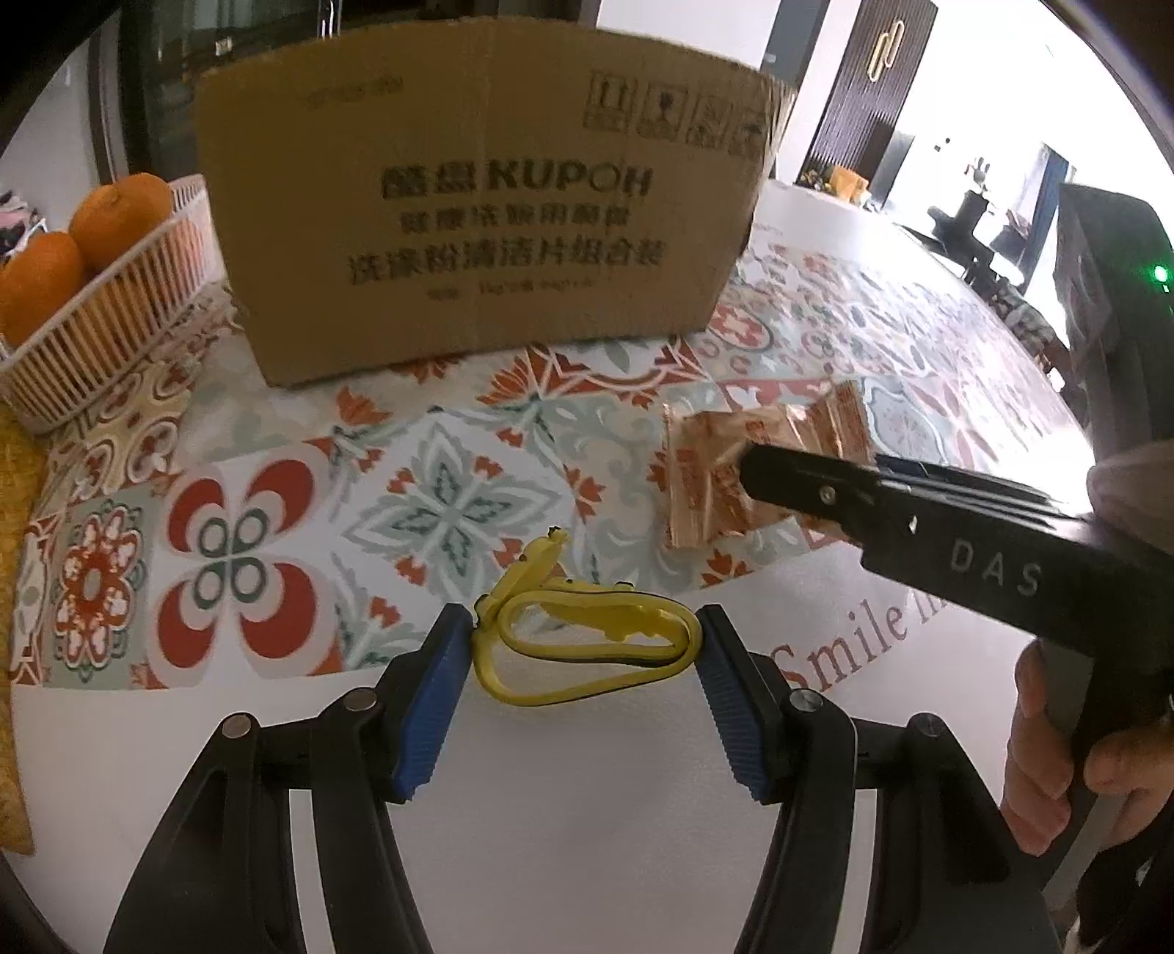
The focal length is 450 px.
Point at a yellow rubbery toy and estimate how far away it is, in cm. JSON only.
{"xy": [617, 610], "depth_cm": 10.9}
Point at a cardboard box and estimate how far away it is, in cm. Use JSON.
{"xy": [417, 190], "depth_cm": 12.3}
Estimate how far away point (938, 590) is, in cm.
6.3
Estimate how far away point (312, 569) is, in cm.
13.9
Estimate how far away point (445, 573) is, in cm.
14.7
